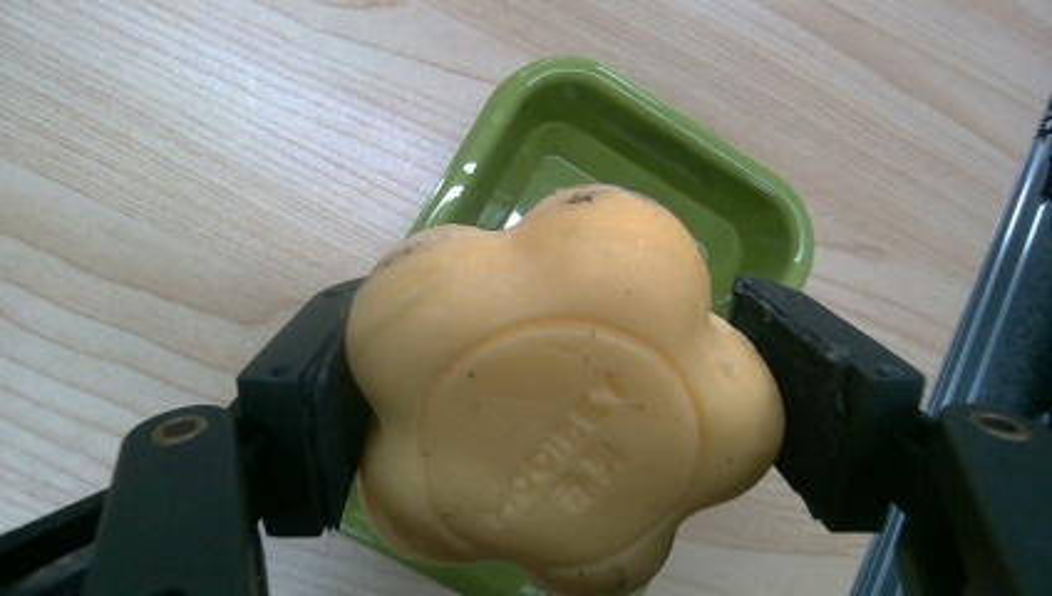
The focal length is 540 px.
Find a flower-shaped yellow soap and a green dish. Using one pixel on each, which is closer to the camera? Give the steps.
Flower-shaped yellow soap: at (574, 401), depth: about 6.4 cm
Green dish: at (571, 130), depth: about 15.2 cm
Comparison: 6.4 < 15.2
Answer: flower-shaped yellow soap
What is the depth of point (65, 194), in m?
0.152
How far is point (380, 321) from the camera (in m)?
0.066
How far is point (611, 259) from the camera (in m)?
0.061
